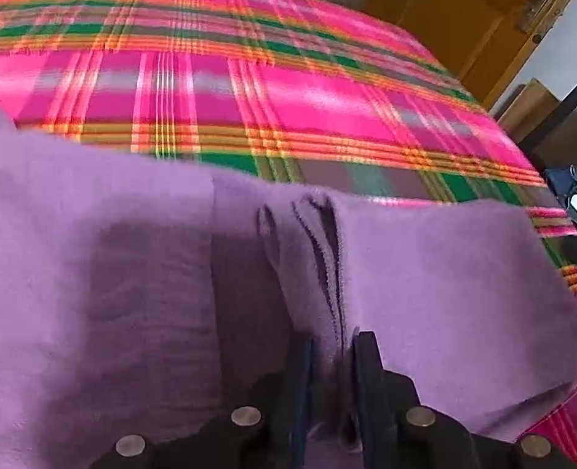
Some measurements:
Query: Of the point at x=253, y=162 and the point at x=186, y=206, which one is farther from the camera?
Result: the point at x=253, y=162
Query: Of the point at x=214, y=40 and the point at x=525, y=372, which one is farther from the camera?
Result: the point at x=214, y=40
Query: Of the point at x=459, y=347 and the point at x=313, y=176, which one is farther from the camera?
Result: the point at x=313, y=176
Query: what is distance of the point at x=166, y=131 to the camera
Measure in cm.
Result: 22.5 centimeters
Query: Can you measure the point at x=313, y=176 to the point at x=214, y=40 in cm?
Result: 19.4 centimeters
